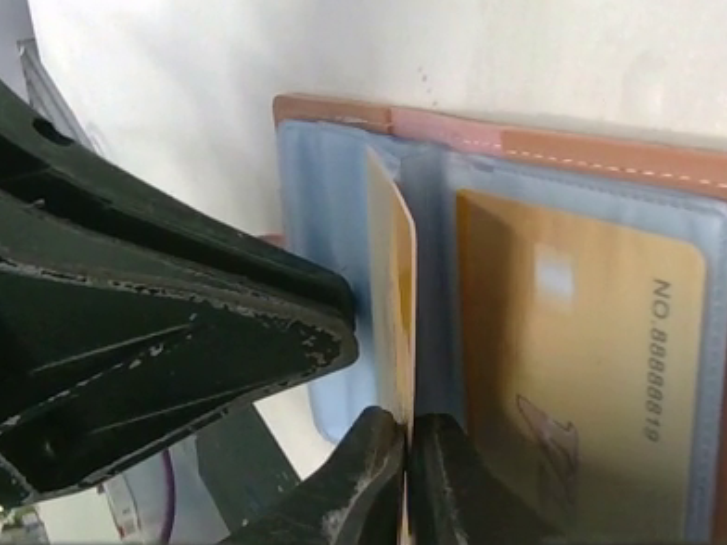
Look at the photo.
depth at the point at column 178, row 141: 0.304 meters.
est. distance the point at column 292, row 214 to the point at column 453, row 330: 0.072 meters.
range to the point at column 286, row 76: 0.199 meters.
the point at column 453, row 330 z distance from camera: 0.148 meters.
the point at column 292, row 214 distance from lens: 0.203 meters.
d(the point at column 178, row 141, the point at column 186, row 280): 0.164 meters.
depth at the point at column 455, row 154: 0.136 meters.
